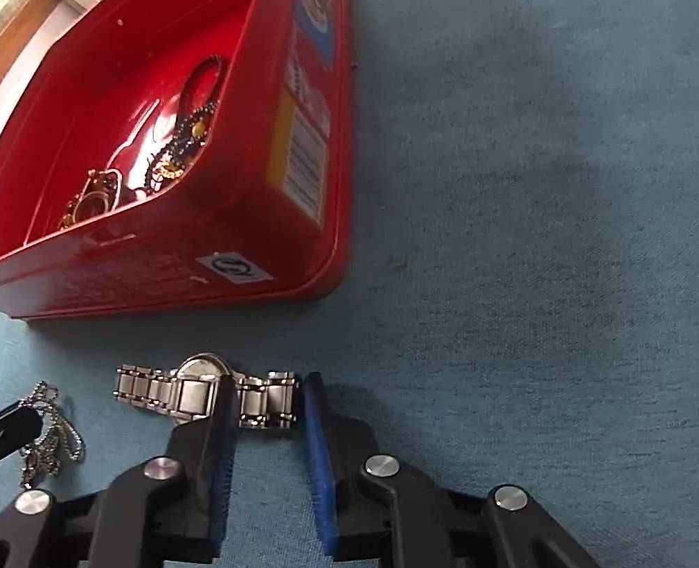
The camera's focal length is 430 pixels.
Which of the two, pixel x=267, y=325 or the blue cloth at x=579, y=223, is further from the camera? Pixel x=267, y=325
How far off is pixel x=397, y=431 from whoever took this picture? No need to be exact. 11 centimeters
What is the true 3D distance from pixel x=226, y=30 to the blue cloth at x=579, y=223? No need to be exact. 24 centimeters
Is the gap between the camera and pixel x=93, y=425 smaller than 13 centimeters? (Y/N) N
